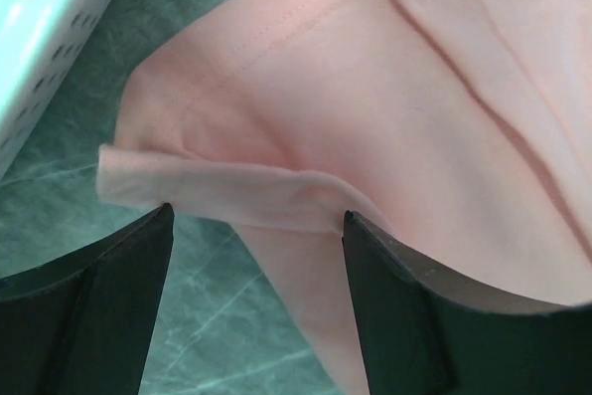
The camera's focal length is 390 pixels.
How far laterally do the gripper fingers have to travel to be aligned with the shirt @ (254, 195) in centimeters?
left: 0.2

